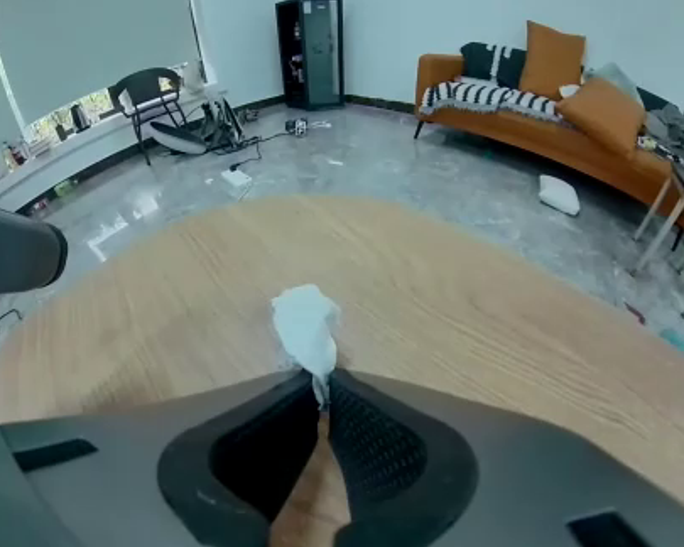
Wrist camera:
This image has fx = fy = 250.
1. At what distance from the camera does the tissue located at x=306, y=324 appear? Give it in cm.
11.2 centimetres
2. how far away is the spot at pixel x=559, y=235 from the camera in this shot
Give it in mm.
847 millimetres
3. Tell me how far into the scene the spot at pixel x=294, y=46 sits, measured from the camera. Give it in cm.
179.2 centimetres
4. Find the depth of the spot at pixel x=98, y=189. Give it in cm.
128.0 centimetres
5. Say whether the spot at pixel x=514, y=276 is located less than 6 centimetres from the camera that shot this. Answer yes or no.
no
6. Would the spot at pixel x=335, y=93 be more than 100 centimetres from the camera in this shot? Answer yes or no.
yes
